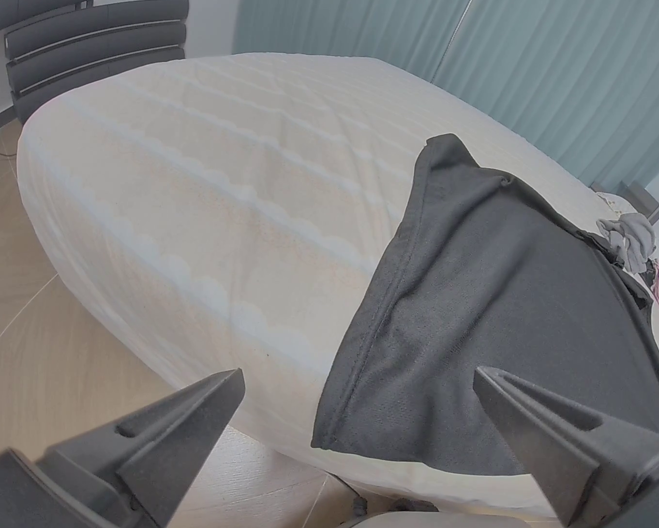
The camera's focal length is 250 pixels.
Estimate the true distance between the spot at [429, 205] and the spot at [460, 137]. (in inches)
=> 14
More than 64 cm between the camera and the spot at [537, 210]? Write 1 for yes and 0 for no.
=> 0
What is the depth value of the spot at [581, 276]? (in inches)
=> 10
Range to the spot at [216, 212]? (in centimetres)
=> 17
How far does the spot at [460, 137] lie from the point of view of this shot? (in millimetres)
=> 456
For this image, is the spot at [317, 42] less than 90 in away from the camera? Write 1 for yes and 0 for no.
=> 1
